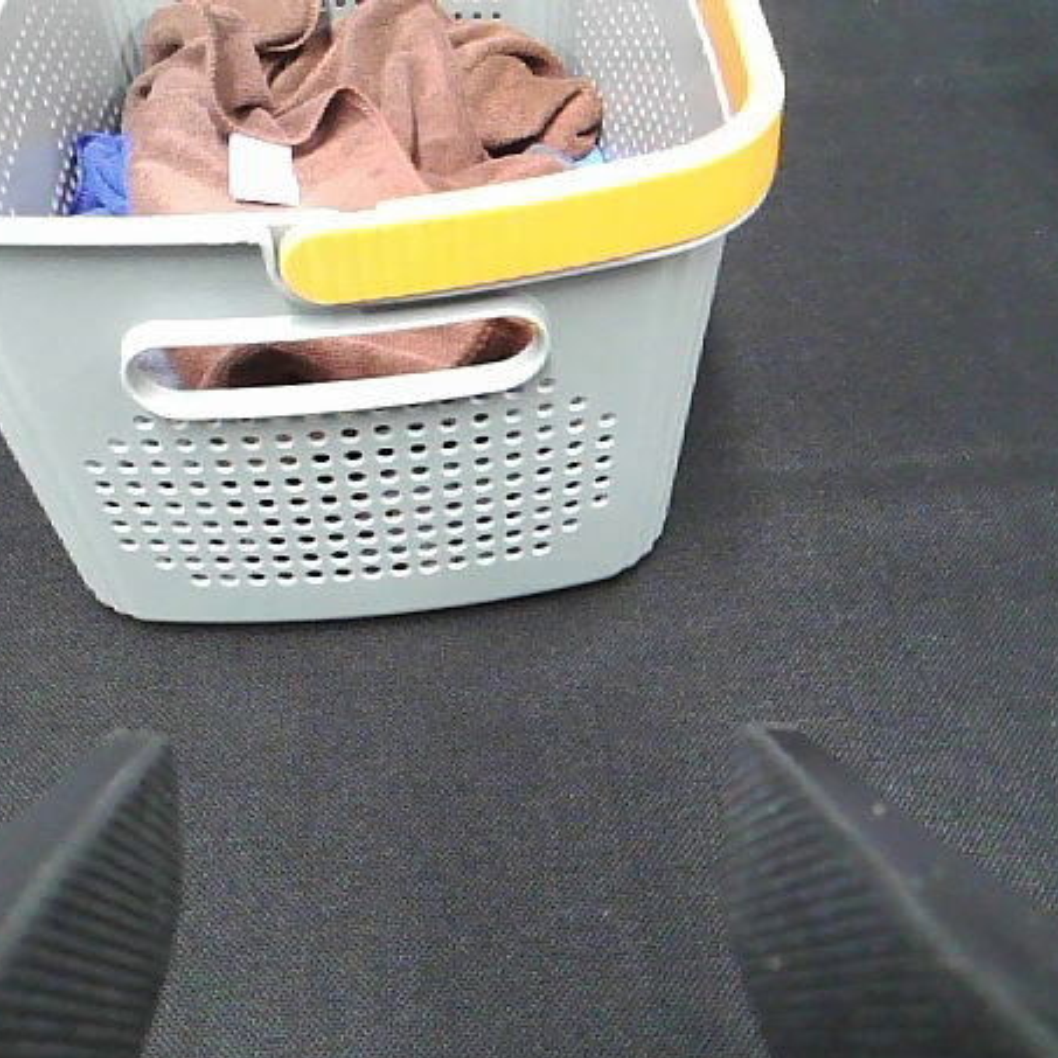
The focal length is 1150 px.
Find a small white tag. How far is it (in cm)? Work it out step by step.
Pixel: (262, 176)
Edges: (227, 170), (293, 170)
Size in pixels = 293 - 227 = 66 px
Physical size ~ 2.6 cm
Depth = focal length * physical size / size in pixels = 1150 * 2.6 / 66 = 45.3 cm
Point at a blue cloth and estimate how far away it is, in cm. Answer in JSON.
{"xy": [96, 169], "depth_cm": 51.1}
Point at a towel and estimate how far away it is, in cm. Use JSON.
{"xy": [206, 127], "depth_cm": 48.1}
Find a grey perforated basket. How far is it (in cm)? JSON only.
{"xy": [381, 503], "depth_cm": 38.5}
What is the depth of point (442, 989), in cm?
35.3
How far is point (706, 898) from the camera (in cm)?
36.7
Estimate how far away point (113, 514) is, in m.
0.387
